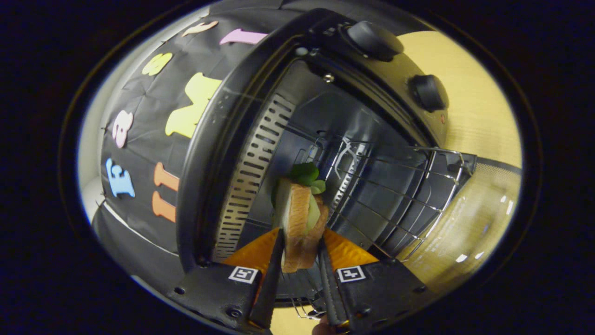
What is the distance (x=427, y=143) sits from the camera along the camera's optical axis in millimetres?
101

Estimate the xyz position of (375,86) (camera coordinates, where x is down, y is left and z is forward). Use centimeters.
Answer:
(-5.8, -4.4, 6.7)

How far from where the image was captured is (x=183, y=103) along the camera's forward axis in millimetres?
450

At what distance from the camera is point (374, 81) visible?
0.064 m

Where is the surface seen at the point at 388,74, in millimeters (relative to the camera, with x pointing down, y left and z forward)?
(-69, -54, 61)

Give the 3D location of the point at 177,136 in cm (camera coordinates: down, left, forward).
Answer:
(-19.3, 55.1, 49.5)

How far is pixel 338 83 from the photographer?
72 mm

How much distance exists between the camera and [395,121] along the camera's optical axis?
9.1cm

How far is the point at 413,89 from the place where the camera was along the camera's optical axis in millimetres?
67

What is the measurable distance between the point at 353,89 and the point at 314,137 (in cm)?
21.7

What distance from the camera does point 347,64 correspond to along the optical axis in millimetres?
57

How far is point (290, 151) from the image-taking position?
0.960 ft

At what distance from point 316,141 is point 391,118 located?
206 mm

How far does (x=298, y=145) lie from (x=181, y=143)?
1.871 ft

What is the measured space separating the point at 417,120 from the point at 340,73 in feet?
0.233

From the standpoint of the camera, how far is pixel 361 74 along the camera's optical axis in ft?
0.201

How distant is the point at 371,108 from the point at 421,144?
65 millimetres
